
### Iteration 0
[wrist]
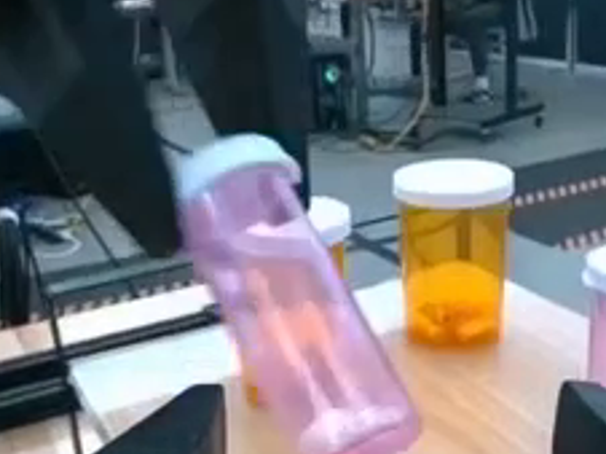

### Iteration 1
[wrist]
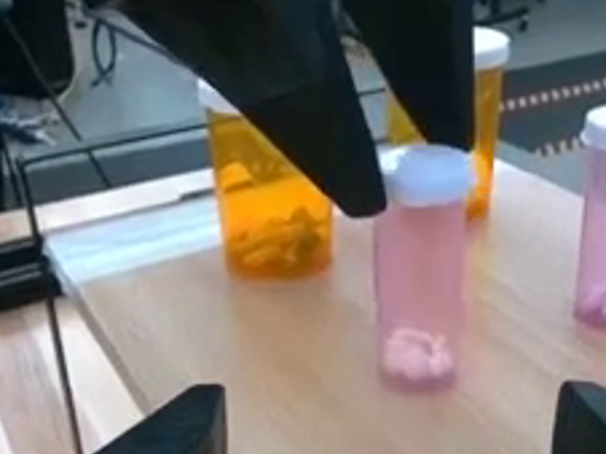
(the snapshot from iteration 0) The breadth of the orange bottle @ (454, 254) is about 1.5 inches.
